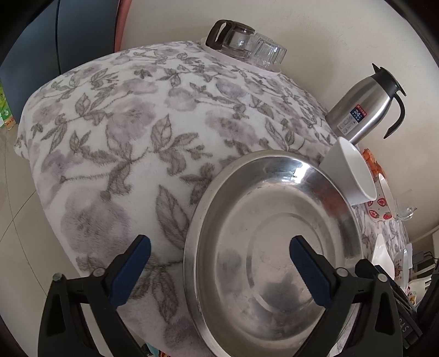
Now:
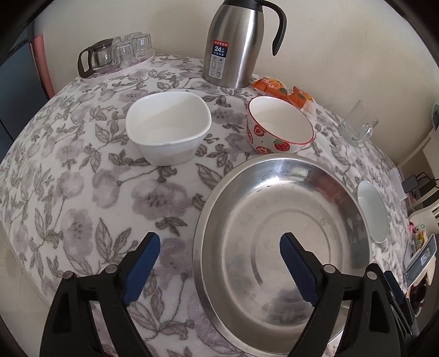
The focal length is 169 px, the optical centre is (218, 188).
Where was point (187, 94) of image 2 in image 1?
[358, 153]
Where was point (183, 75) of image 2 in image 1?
[314, 111]
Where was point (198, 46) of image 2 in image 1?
[317, 86]
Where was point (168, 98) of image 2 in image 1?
[347, 147]
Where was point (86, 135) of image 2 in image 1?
[254, 124]
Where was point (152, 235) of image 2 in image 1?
on the gripper
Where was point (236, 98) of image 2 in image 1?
hidden
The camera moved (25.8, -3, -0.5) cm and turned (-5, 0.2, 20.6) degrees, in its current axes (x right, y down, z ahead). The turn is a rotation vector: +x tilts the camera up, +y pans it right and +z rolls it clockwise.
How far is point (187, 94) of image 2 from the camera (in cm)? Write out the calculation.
Match in image 1: (358, 153)
Lens distortion: too large to triangulate
Estimated depth ≈ 21.9 cm
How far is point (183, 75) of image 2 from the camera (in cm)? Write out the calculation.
Match in image 1: (314, 111)
Lens distortion: too large to triangulate
Estimated depth ≈ 35.8 cm
